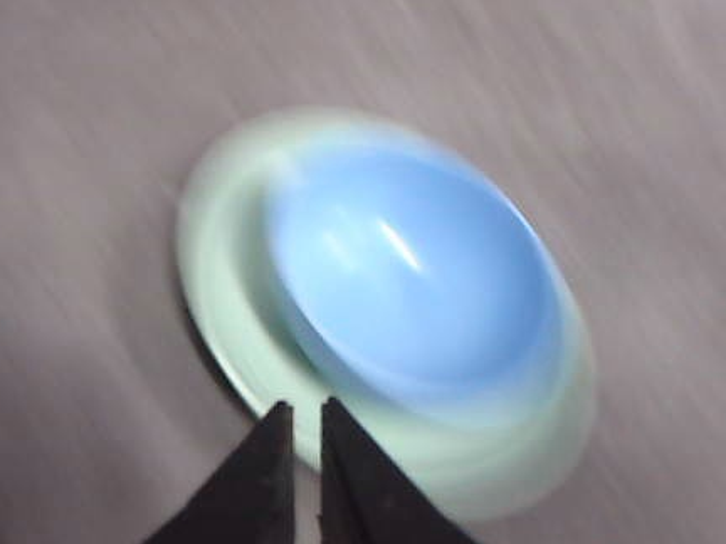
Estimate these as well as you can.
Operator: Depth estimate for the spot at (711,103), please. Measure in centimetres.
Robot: Roughly 64 centimeters
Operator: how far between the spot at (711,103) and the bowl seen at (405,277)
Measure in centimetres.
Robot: Roughly 38 centimeters
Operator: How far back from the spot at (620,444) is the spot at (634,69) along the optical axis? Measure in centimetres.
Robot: Roughly 22 centimeters
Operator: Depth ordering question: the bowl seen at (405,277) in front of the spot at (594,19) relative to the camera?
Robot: Yes
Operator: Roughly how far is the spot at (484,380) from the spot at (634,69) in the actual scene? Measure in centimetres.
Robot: Roughly 38 centimeters
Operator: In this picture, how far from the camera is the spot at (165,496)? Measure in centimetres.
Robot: Roughly 30 centimeters
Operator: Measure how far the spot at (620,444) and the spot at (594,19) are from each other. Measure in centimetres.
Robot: Roughly 40 centimeters
